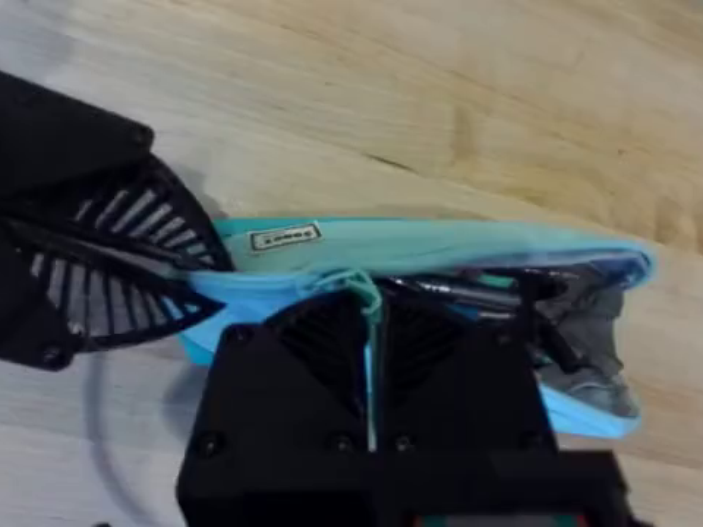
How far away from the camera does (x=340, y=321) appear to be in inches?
7.18

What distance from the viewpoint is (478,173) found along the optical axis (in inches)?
12.73

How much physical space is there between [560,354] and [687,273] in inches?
5.82

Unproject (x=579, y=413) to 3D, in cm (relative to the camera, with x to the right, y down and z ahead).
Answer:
(9.6, 6.3, 22.3)

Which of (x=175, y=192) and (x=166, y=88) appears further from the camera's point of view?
(x=166, y=88)

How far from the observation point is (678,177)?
1.152ft

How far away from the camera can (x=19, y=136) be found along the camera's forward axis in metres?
0.172

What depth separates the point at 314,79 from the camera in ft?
1.008

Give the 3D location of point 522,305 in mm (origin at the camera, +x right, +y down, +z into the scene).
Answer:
(85, 21, 266)

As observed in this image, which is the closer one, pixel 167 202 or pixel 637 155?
pixel 167 202

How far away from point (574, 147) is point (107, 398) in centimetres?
30.9

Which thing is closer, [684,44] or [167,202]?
[167,202]

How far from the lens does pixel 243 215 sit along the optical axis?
11.61 inches

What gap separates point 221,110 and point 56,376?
0.163m

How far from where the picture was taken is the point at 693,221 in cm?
35.2

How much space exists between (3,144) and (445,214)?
0.221 meters

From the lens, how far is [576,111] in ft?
1.112

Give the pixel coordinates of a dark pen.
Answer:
(470, 294)
